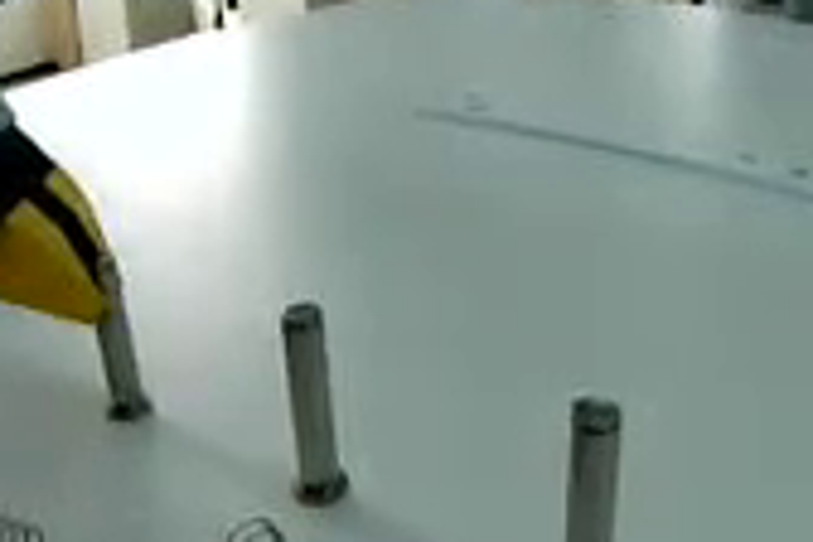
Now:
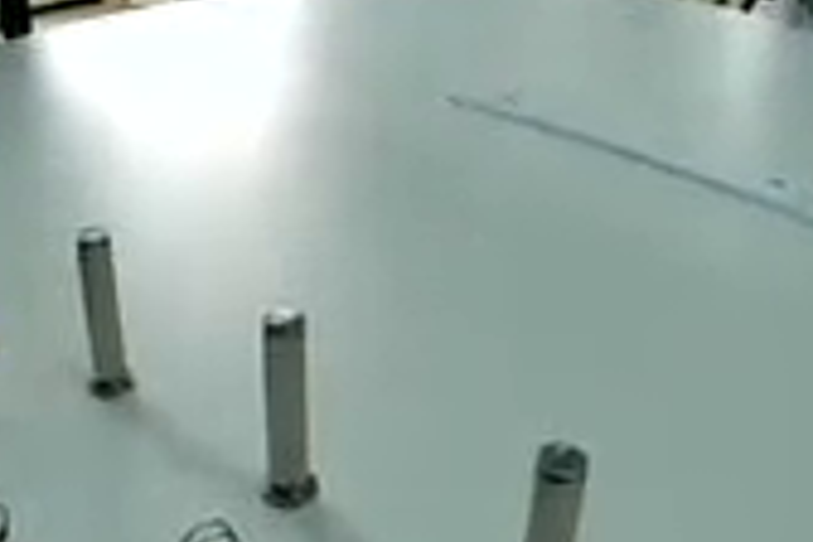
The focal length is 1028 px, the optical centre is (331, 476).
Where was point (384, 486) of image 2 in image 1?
[408, 478]
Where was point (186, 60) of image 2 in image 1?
[156, 100]
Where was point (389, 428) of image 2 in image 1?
[407, 420]
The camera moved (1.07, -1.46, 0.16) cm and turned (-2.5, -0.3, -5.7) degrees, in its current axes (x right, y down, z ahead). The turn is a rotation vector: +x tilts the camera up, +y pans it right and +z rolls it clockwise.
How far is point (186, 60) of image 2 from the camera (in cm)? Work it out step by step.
Match in image 1: (156, 100)
Lens distortion: too large to triangulate
Estimated depth: about 74.4 cm
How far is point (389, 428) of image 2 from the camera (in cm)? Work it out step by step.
Match in image 1: (407, 420)
Lens distortion: small
Corrected for the turn = (407, 420) rotated by (2.5, 0.3, 5.7) degrees = (420, 383)
Shift in y = 383 - 428 = -45 px
Pixels from centre = 383 - 476 = -93 px
Depth = (focal length * move down - pixels from centre * move ahead) / shift = (1028 * (-1.46) - (-93) * 0.16) / (-45) = (-1500.88 - (-14.88)) / (-45) = -1486 / (-45) = 33.0 cm
